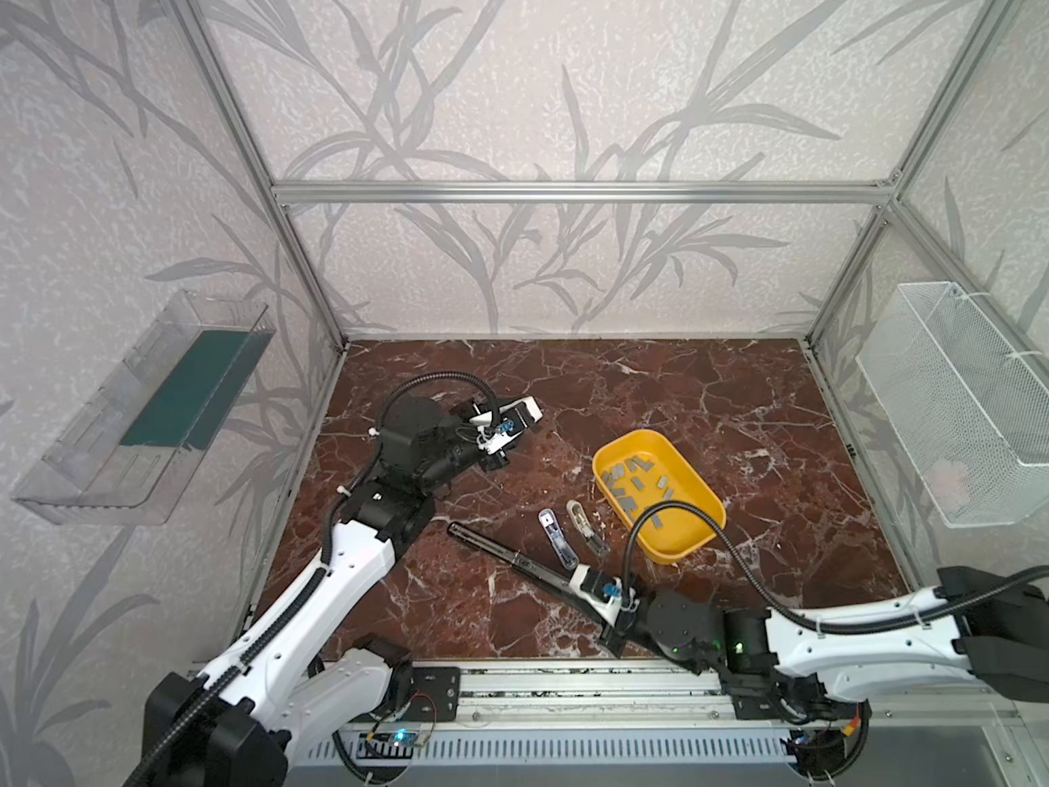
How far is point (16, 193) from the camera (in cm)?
52.9
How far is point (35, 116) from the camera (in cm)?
54.7
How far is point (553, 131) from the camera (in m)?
0.90
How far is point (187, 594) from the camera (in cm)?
77.7
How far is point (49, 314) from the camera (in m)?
0.56
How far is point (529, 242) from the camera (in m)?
1.08
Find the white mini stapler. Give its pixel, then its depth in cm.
(584, 525), 90.7 cm
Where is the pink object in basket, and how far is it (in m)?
(950, 480), 0.745 m
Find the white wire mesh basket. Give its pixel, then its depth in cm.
(1010, 459), 60.9 cm
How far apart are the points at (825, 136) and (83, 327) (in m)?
1.17
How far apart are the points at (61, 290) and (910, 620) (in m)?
0.97
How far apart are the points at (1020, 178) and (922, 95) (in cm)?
22.6
